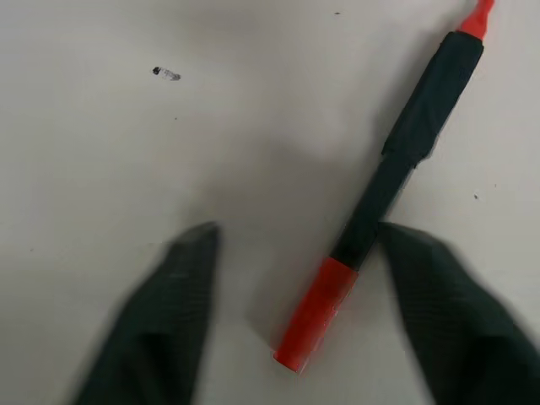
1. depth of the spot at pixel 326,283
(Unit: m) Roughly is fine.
0.10 meters
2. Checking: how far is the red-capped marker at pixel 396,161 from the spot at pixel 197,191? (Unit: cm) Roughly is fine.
6 centimeters
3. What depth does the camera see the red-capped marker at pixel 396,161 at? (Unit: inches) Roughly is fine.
4 inches
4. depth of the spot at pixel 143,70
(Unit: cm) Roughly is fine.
11 centimeters
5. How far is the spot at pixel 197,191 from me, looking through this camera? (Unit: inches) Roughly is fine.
4 inches
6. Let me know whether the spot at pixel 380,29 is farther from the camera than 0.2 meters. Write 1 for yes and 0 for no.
0
